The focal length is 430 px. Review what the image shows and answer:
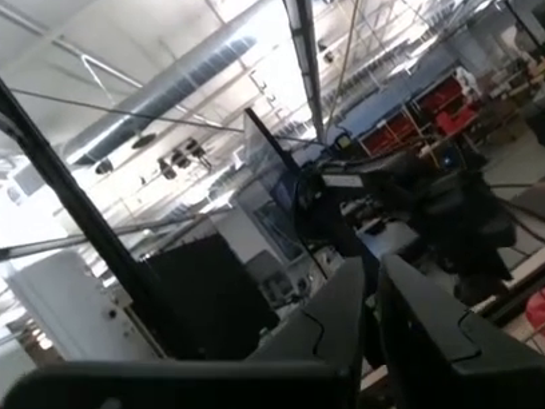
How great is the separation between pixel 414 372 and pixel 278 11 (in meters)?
4.566

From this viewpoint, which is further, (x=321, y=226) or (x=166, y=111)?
(x=166, y=111)

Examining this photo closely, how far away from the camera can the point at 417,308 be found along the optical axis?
0.255ft

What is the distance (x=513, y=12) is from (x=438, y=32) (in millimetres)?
894

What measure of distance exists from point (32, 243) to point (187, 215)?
1.663 m

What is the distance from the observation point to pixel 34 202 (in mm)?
4566

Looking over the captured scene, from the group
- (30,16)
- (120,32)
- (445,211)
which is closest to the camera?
(445,211)

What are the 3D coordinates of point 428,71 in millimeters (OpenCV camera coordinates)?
(2020, -1724, 5371)

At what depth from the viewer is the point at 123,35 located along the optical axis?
385.7cm

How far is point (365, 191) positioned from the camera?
25.29 inches

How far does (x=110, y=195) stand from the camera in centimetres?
552.0

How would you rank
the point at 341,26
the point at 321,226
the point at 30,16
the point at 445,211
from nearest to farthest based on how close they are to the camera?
the point at 445,211, the point at 321,226, the point at 30,16, the point at 341,26

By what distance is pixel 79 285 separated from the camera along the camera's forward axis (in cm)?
513.6

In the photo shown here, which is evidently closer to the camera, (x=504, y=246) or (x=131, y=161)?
(x=504, y=246)

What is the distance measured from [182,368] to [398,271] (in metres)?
0.063

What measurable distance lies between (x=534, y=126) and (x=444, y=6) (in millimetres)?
1890

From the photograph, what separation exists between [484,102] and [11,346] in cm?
640.1

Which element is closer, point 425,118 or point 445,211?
point 445,211

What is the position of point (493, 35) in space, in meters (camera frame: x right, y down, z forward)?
(2.752, -2.111, 5.037)

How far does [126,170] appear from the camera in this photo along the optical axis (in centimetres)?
557.1

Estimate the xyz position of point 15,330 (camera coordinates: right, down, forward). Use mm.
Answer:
(-2935, 1459, 5409)

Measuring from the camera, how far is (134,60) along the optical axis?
166.83 inches

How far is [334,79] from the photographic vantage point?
5.502m
